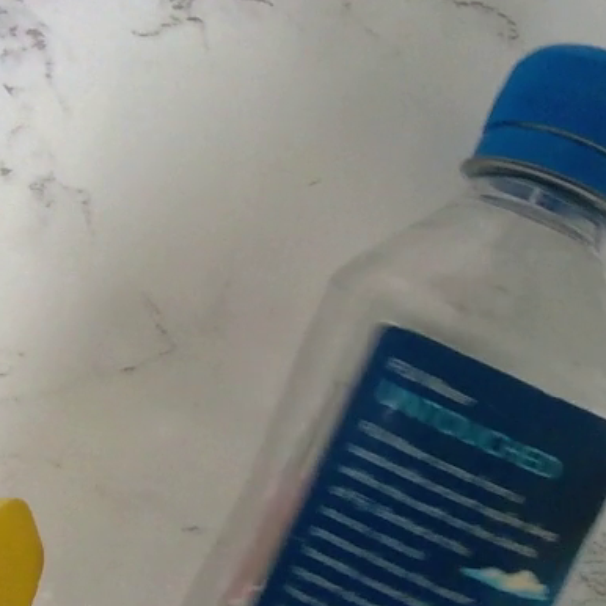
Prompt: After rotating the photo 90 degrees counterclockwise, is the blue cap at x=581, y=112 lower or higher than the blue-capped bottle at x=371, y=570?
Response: higher

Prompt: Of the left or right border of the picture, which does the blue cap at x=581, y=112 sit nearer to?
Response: right

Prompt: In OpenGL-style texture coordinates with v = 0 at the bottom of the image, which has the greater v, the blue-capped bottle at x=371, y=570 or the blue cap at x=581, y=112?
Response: the blue cap

